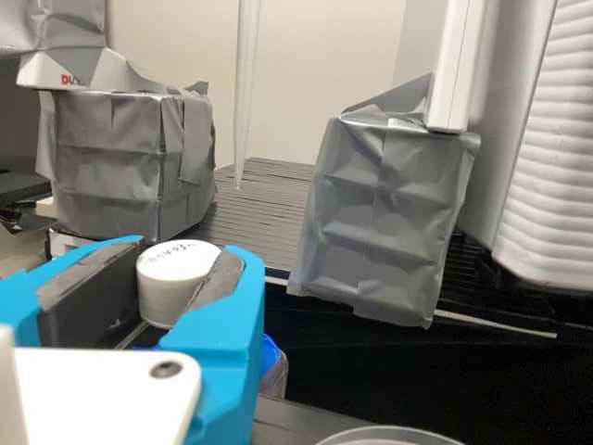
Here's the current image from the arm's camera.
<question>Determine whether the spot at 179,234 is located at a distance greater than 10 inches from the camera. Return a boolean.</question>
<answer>true</answer>
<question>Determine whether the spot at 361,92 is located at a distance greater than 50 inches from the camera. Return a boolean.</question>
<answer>false</answer>
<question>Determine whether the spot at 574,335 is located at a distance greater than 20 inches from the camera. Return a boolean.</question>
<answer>false</answer>
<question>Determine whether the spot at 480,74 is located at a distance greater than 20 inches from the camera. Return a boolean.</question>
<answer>false</answer>
